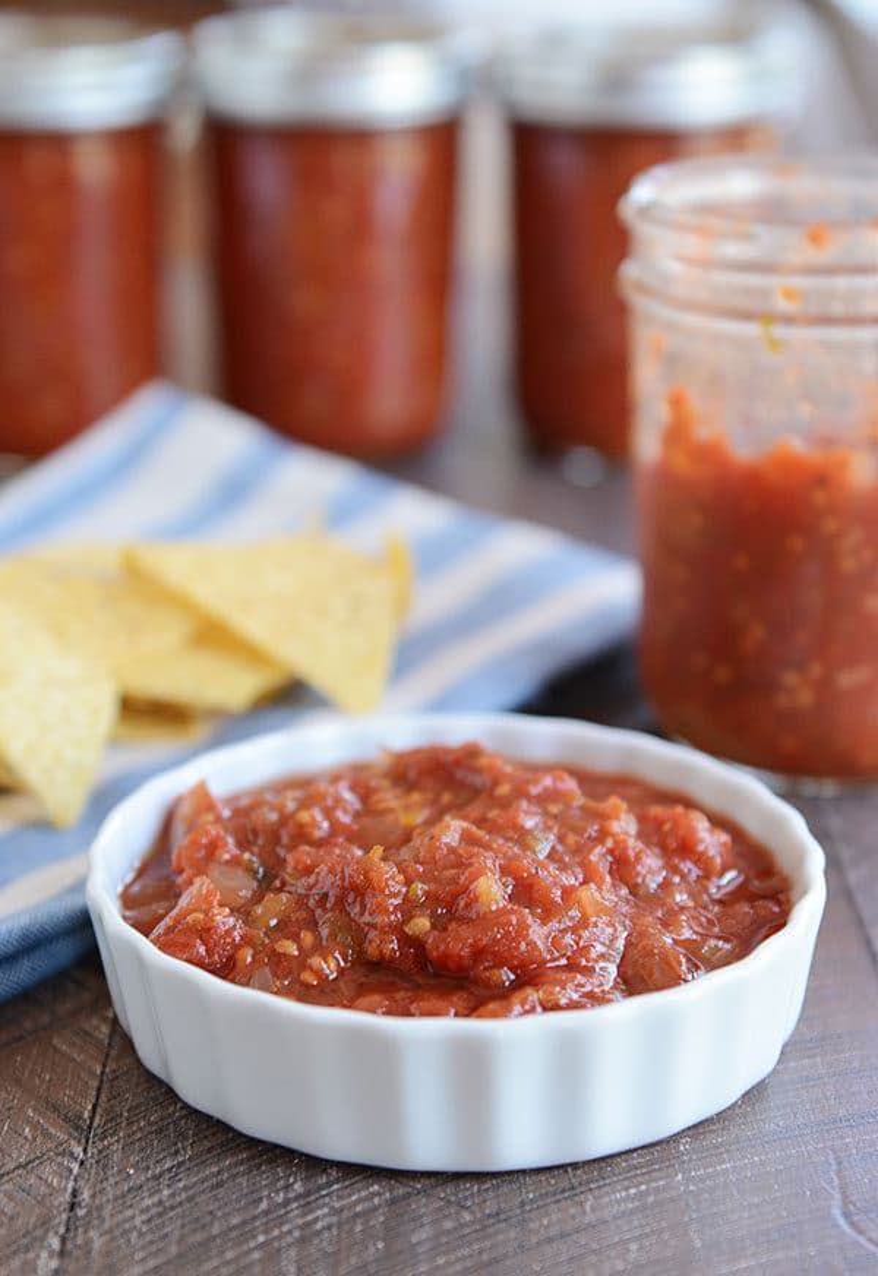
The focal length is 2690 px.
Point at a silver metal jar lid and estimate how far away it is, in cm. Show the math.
Position in the image: (650, 73)
Opposite edges: (495, 79), (793, 70)
Size in the image = √((793 − 495)² + (79 − 70)²) = 298 px
Physical size ≈ 8.2 cm
Depth = focal length × physical size ÷ size in the image = 2690 × 8.2 ÷ 298 = 74.0 cm
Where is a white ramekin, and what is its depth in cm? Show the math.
Position in the image: (457, 1060)
Opposite edges: (111, 989), (802, 989)
Size in the image = 802 − 111 = 691 px
Physical size ≈ 12.0 cm
Depth = focal length × physical size ÷ size in the image = 2690 × 12.0 ÷ 691 = 46.7 cm
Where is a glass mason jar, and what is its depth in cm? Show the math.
Position in the image: (332, 221)
Opposite edges: (315, 15), (350, 449)
Size in the image = √((350 − 315)² + (449 − 15)²) = 435 px
Physical size ≈ 12.3 cm
Depth = focal length × physical size ÷ size in the image = 2690 × 12.3 ÷ 435 = 76.1 cm
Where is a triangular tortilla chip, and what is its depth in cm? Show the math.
Position in the image: (293, 605)
Opposite edges: (132, 546), (392, 648)
Size in the image = √((392 − 132)² + (648 − 546)²) = 279 px
Physical size ≈ 6.3 cm
Depth = focal length × physical size ÷ size in the image = 2690 × 6.3 ÷ 279 = 60.7 cm
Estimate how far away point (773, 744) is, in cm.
57.3
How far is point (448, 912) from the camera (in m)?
0.47
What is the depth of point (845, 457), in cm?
55.4
